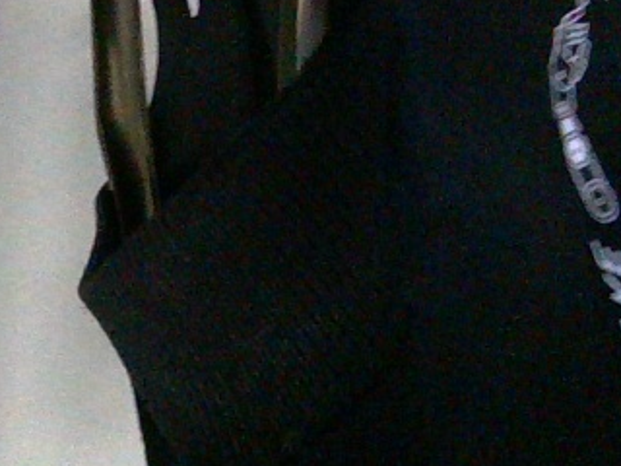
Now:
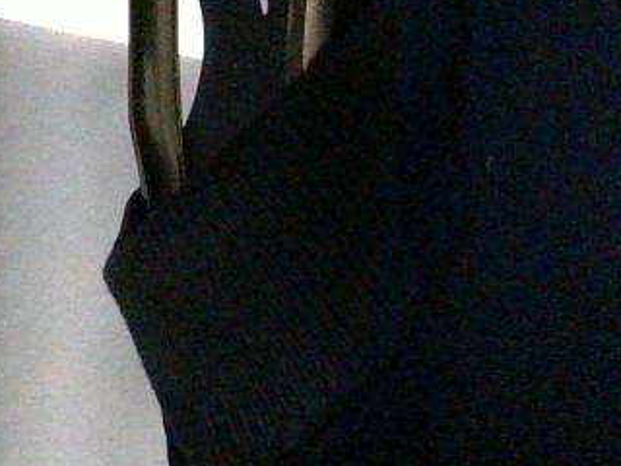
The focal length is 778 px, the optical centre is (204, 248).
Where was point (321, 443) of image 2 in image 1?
on the gripper
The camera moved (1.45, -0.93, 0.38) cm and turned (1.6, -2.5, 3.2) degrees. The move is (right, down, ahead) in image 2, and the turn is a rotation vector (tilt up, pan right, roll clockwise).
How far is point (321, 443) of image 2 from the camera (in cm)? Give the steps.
Same point in image 1: it moves with the camera, so can't triangulate
Depth: about 6.5 cm
